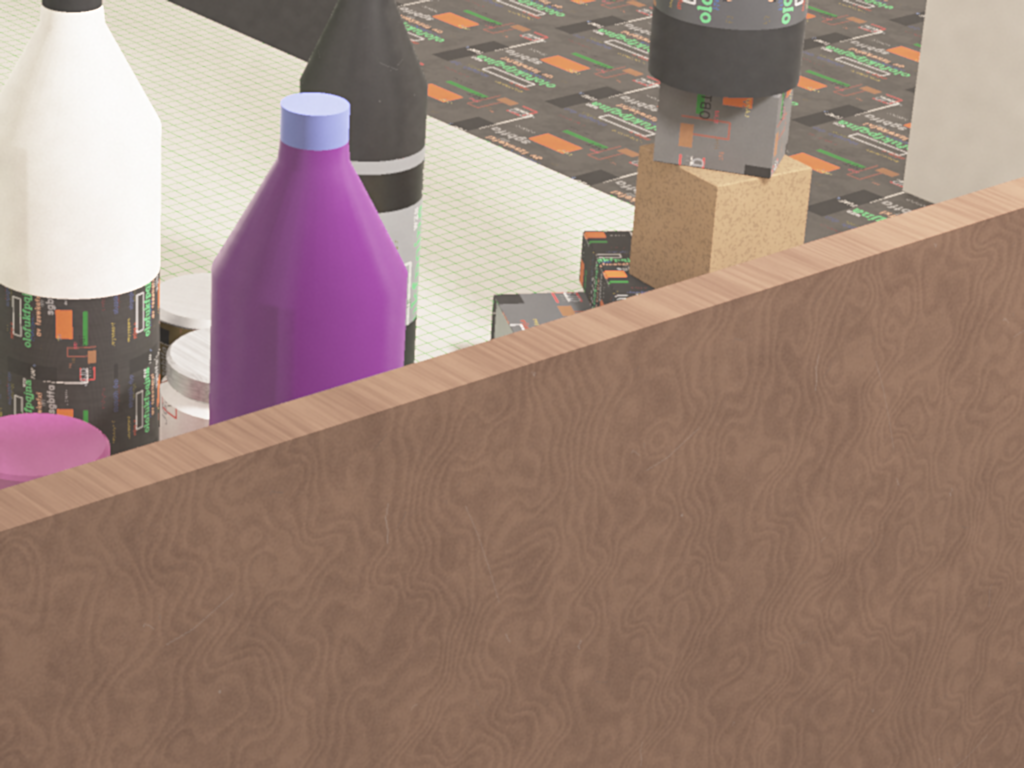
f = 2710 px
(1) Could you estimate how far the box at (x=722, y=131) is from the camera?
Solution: around 1.55 m
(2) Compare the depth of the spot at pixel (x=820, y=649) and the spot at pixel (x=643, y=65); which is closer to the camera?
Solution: the spot at pixel (x=820, y=649)
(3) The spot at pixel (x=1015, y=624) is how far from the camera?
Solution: around 1.06 m
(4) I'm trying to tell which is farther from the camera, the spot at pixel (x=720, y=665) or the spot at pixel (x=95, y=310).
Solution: the spot at pixel (x=95, y=310)
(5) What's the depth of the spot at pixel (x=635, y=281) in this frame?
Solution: around 1.62 m
